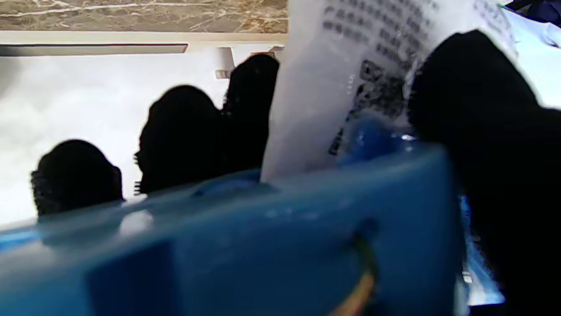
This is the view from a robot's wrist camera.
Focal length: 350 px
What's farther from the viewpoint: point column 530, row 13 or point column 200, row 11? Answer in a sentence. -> Measured from the camera, the farther of point column 530, row 13 and point column 200, row 11 is point column 530, row 13.
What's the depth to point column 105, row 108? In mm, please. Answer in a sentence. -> The picture puts point column 105, row 108 at a depth of 584 millimeters.
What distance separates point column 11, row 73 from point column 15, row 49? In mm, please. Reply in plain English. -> Straight-line distance, point column 11, row 73 to point column 15, row 49: 41 millimeters.
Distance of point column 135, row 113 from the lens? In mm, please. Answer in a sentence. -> Measured from the camera, point column 135, row 113 is 613 millimeters away.
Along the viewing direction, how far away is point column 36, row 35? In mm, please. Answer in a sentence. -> The distance between the lens and point column 36, row 35 is 464 millimeters.
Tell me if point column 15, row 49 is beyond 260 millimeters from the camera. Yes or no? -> Yes
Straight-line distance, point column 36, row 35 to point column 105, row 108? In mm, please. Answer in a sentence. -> Point column 105, row 108 lies at a distance from point column 36, row 35 of about 155 millimeters.
